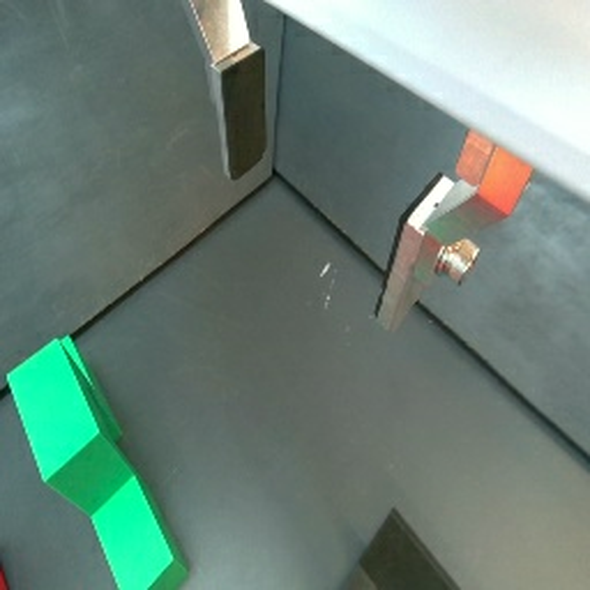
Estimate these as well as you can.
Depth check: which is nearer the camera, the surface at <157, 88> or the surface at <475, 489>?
the surface at <475, 489>

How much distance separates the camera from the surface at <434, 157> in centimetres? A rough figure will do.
31 cm

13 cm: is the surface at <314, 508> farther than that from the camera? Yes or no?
yes

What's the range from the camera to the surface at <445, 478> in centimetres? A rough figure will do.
28 cm

